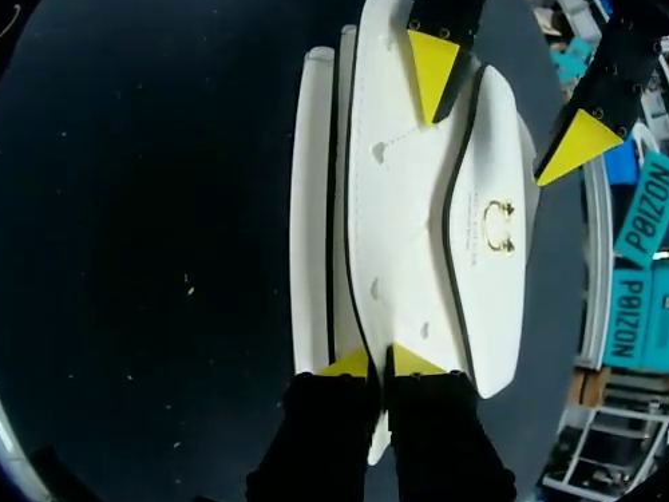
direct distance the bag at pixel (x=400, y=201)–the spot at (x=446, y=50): 2.6 inches
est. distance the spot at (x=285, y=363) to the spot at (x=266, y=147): 4.0 inches
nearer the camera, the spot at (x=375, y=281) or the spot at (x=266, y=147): the spot at (x=375, y=281)
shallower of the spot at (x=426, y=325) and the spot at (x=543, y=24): the spot at (x=426, y=325)
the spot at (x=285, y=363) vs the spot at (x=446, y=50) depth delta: 1.8 inches
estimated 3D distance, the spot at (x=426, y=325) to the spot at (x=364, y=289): 1.4 inches
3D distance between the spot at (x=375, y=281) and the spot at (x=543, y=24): 115.4 inches
